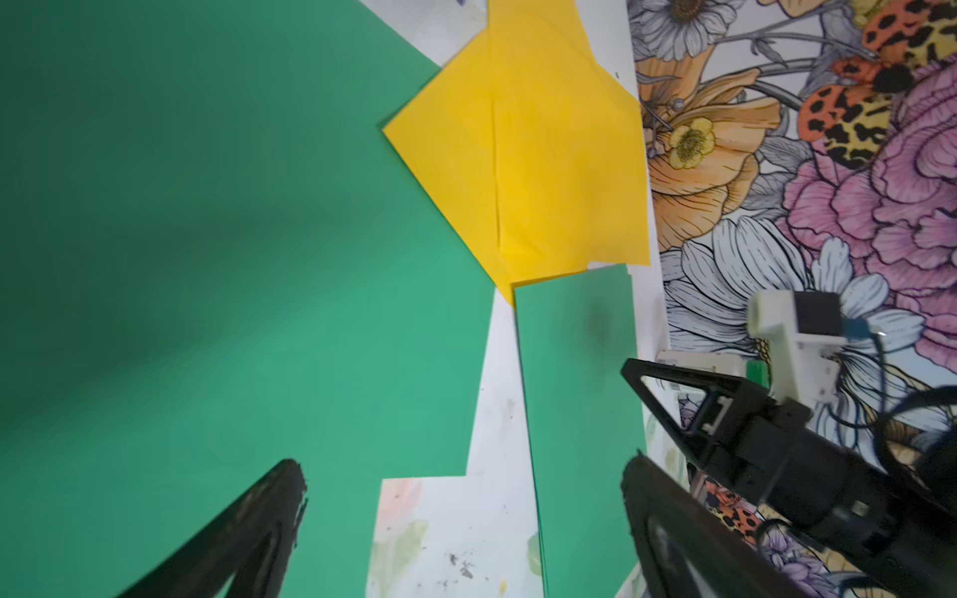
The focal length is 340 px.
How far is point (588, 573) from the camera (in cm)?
30.2
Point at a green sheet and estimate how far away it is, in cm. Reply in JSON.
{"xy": [576, 312], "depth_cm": 31.4}
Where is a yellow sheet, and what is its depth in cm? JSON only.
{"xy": [516, 138], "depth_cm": 27.1}
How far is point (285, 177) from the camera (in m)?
0.155
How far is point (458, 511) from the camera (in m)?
0.209
